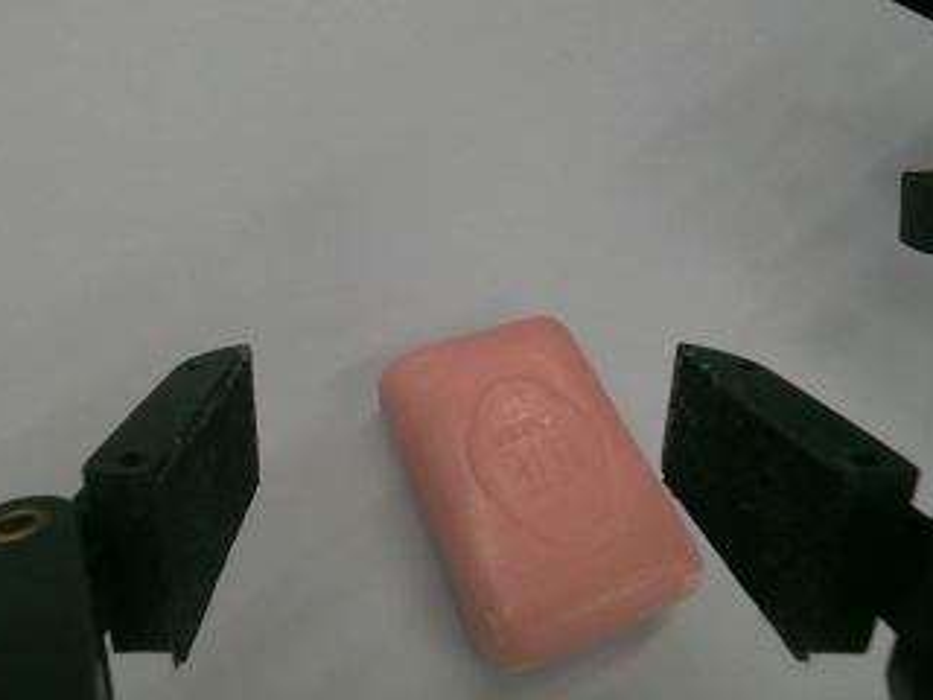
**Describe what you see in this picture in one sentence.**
A pink bar of soap with an engraved mark lies on a plain pale grey surface between two dark gripper fingers.

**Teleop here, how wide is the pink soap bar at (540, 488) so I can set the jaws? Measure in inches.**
2.0 in

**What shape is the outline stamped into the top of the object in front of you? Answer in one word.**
Oval

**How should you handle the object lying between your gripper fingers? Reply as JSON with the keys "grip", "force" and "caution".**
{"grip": "close the fingers on two opposite long sides", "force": "gentle to moderate", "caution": "it may be slippery, and pressing too hard could dent it"}

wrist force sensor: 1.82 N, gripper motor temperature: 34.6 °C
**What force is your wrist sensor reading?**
My wrist force sensor reads 1.82 N.

